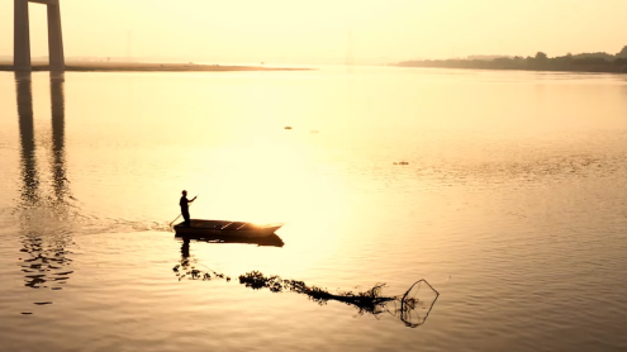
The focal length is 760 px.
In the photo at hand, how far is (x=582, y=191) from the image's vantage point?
33209mm

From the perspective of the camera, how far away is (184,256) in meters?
21.7

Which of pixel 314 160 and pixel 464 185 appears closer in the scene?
pixel 464 185

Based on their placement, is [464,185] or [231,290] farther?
[464,185]

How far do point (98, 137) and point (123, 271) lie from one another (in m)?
37.8

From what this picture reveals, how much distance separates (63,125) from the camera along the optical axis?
63388 millimetres

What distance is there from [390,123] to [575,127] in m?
17.0

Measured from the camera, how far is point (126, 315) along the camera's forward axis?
16517 mm

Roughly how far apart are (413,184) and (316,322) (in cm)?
2020

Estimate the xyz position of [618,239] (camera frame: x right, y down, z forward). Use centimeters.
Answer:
(966, 203, 2351)

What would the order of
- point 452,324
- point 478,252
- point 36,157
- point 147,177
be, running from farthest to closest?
1. point 36,157
2. point 147,177
3. point 478,252
4. point 452,324

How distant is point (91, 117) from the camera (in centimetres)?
7142

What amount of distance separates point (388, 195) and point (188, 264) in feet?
44.0

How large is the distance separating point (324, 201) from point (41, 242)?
467 inches

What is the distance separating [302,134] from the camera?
6220 cm

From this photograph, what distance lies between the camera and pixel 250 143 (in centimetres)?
5560

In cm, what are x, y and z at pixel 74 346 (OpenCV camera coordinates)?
(-458, 326, 1475)

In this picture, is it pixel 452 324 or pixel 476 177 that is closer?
pixel 452 324

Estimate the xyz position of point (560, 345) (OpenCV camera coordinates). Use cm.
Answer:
(480, 328, 1450)

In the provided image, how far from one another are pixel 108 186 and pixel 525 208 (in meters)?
18.1

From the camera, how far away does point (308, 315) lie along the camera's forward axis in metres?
16.5

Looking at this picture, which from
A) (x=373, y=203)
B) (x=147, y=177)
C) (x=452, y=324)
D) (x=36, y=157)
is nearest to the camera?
(x=452, y=324)

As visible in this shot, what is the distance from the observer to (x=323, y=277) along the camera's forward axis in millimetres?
19583
